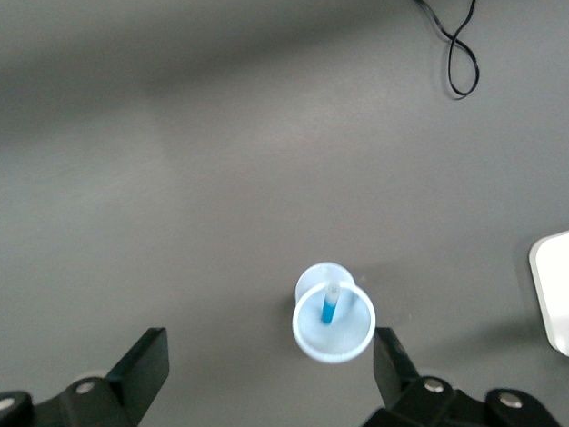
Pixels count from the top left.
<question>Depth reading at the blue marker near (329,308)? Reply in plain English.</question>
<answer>Somewhere near 41 cm.</answer>
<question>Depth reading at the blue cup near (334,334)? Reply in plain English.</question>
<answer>Somewhere near 44 cm.</answer>
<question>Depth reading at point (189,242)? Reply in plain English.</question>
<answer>Somewhere near 46 cm.</answer>
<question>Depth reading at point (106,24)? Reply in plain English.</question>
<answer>Somewhere near 44 cm.</answer>
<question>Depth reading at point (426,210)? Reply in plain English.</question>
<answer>Somewhere near 47 cm.</answer>
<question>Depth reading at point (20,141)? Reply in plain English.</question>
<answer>Somewhere near 45 cm.</answer>
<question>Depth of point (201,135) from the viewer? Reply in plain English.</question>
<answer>Point (201,135) sits about 45 cm away.</answer>
